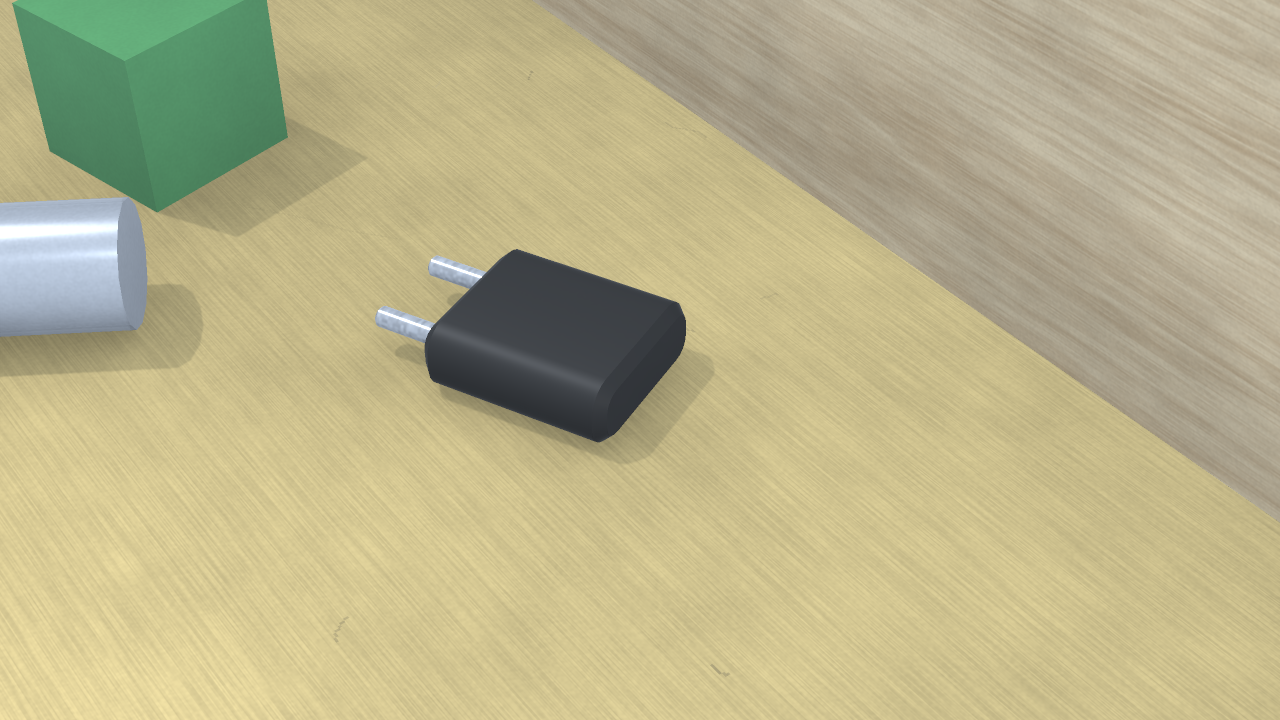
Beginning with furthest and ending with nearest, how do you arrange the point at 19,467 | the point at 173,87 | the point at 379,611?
the point at 173,87
the point at 19,467
the point at 379,611

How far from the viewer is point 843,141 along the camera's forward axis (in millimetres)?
445

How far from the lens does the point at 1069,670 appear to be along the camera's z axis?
31.2cm

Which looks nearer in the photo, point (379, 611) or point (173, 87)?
point (379, 611)

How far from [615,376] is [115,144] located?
137 mm

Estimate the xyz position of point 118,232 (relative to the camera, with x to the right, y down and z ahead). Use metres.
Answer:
(-0.103, -0.025, 0.367)

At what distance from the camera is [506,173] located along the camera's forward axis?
42.5 cm

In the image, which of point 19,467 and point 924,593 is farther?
point 19,467

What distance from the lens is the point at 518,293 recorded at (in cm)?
36.8

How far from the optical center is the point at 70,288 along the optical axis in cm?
36.6

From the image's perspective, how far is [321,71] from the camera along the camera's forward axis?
0.46m

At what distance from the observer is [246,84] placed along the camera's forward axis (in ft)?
1.38

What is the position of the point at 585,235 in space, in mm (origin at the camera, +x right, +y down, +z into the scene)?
(-12, -27, 407)

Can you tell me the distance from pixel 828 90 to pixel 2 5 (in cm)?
21.7

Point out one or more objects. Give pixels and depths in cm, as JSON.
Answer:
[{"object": "charger", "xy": [548, 341], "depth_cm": 35.6}]

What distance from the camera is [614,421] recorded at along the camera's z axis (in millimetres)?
352

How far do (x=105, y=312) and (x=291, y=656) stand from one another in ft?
0.30

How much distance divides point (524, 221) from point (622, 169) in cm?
2.9
